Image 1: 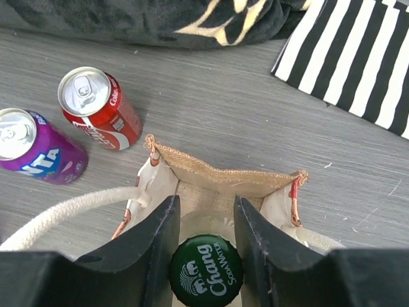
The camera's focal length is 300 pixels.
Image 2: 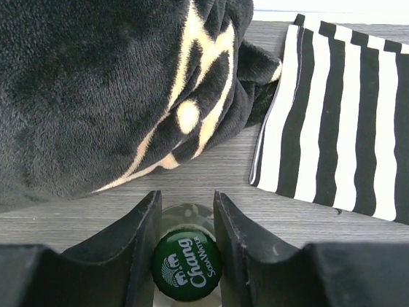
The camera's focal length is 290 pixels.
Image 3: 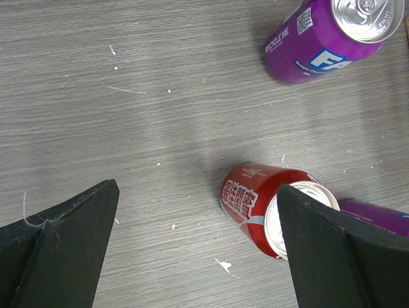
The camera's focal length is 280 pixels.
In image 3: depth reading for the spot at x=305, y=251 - 10.9 centimetres
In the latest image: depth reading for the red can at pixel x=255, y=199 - 19.1 centimetres
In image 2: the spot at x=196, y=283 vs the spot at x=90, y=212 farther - the spot at x=90, y=212
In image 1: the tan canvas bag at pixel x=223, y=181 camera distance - 26.7 centimetres
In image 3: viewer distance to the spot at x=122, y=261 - 27.9 centimetres
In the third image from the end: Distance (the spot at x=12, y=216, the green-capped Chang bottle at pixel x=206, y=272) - 37.9 centimetres
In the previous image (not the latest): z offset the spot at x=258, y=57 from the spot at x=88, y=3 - 17.5 centimetres
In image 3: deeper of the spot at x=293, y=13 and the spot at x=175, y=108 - the spot at x=175, y=108
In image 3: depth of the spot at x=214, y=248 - 29.3 centimetres
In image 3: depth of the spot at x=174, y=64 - 28.1 centimetres
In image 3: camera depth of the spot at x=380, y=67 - 31.7 centimetres
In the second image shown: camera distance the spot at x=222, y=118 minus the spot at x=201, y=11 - 9.6 centimetres
